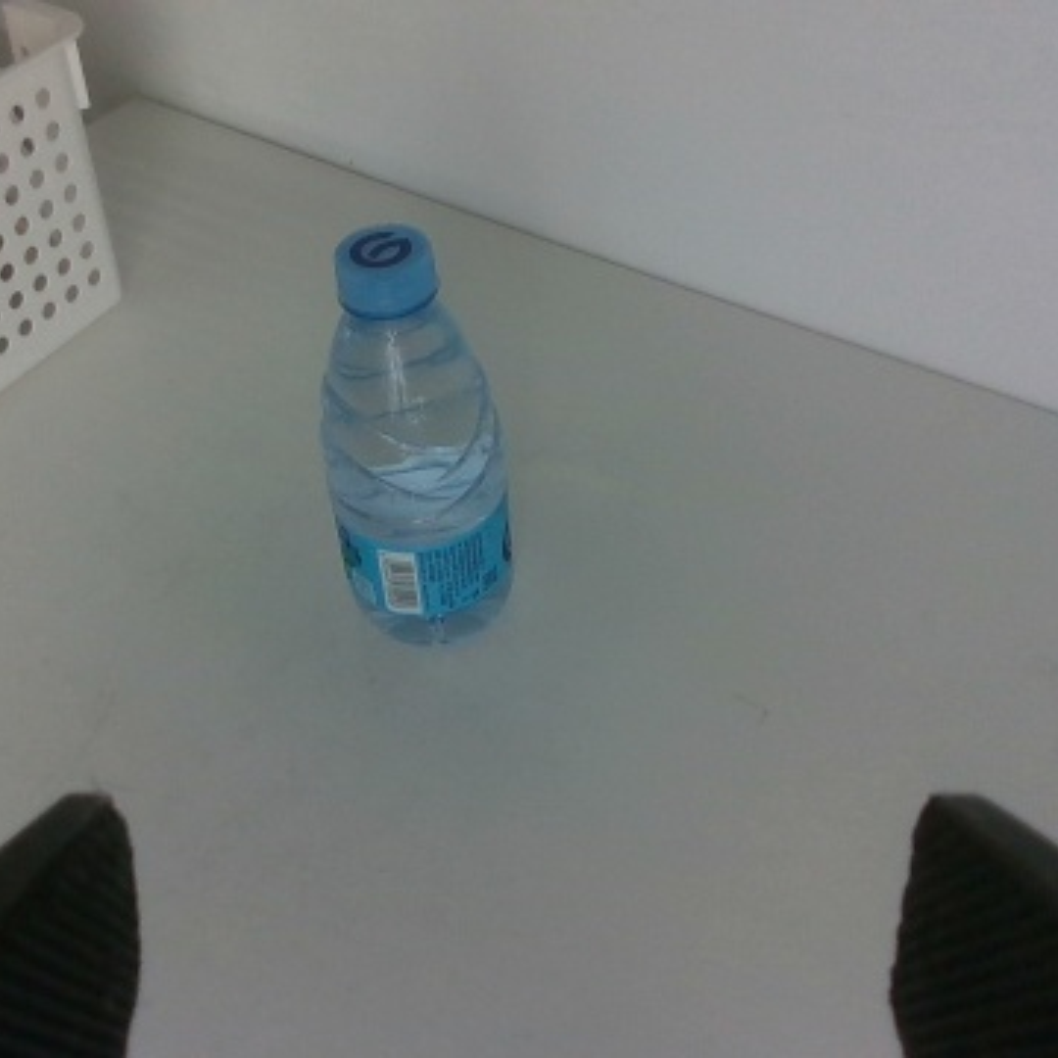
To fit around the bottle, the fingers should spread 0.062 m.
